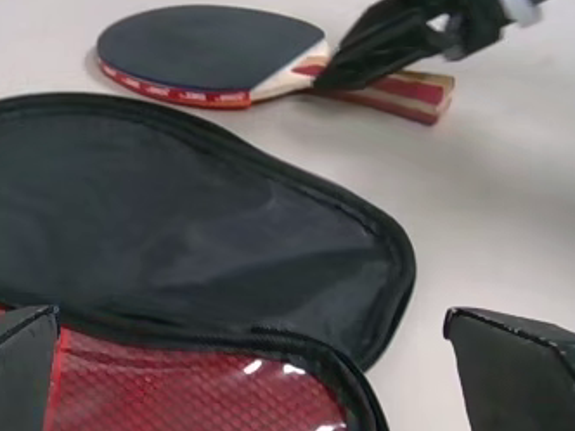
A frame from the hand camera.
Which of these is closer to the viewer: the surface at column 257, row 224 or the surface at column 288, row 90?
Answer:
The surface at column 257, row 224 is the nearer one.
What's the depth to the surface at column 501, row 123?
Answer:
It's roughly 0.44 m from the lens.
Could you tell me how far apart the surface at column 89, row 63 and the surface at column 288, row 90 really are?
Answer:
My estimate is 0.14 m.
